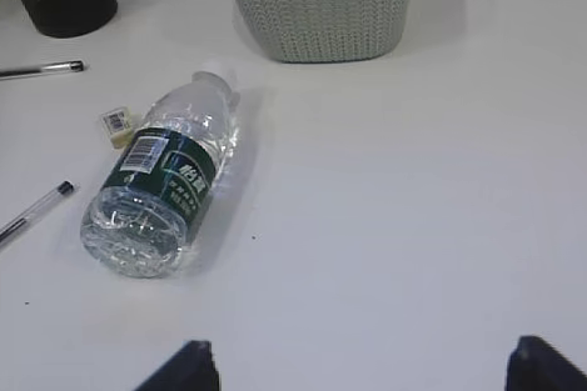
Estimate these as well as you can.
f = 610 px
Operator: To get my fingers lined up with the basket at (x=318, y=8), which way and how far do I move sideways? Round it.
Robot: Left by 1 inch
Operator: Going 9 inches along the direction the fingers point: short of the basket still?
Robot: Yes
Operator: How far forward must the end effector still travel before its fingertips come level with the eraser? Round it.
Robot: 15 inches
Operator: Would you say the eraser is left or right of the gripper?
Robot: Left
